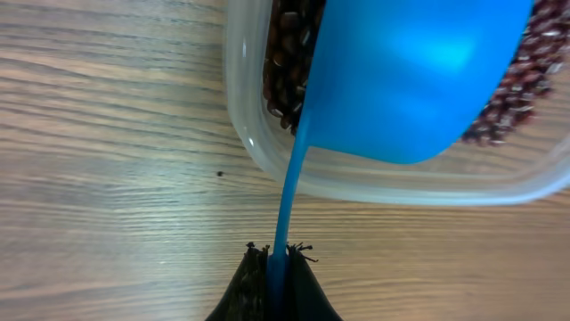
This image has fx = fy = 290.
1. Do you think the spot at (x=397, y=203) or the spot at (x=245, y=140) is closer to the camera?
spot at (x=245, y=140)
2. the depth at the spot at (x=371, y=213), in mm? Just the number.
224
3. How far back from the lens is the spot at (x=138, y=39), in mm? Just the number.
139
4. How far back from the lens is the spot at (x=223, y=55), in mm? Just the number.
149
